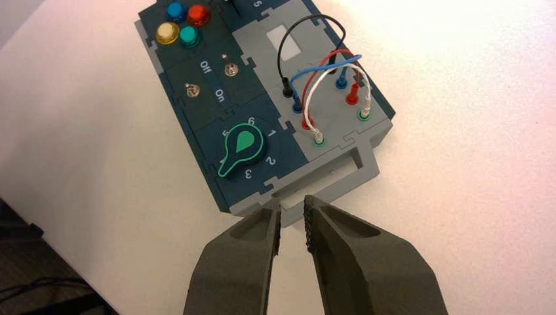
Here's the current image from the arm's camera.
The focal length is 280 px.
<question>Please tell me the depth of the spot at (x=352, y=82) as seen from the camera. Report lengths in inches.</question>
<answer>12.5 inches</answer>
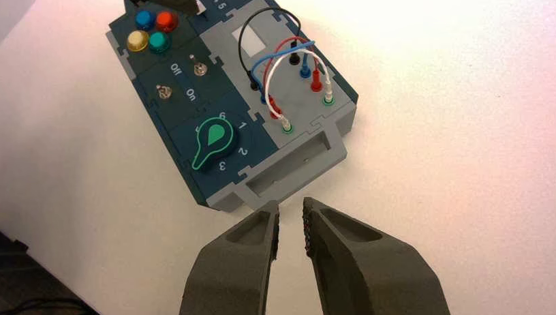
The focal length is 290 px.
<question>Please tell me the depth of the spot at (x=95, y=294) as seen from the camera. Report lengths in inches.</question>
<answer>15.8 inches</answer>
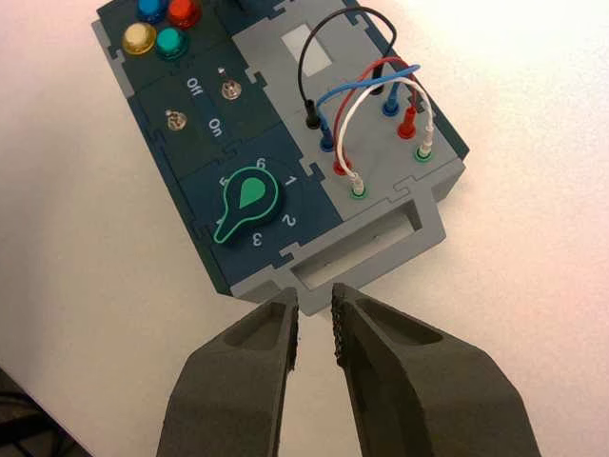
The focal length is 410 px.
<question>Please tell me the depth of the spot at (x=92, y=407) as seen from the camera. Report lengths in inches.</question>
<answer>15.2 inches</answer>
